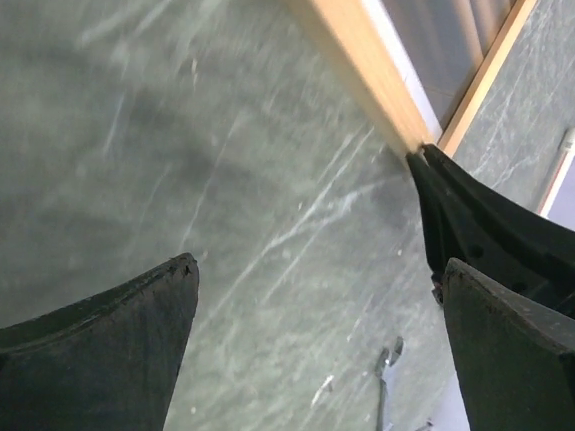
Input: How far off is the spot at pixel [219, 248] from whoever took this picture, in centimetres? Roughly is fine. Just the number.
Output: 21
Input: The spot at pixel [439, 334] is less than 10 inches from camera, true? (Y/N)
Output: N.
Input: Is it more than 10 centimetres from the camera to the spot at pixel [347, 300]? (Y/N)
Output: Y.
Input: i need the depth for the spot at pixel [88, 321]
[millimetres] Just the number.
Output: 91
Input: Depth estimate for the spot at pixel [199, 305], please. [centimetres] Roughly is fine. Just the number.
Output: 21
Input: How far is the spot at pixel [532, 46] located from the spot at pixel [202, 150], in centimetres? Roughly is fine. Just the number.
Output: 40
